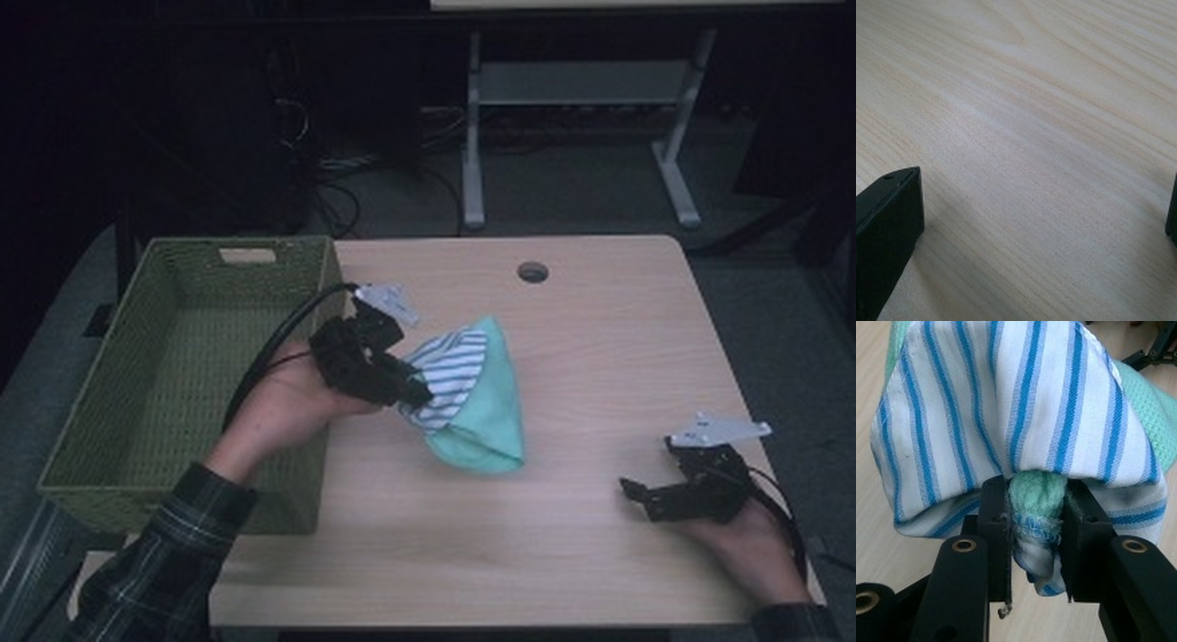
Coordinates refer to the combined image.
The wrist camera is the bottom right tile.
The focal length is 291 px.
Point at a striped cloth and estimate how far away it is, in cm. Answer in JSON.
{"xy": [1010, 407], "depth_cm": 8.3}
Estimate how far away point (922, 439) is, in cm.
9.9
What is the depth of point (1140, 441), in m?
0.085
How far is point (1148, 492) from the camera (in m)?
0.092
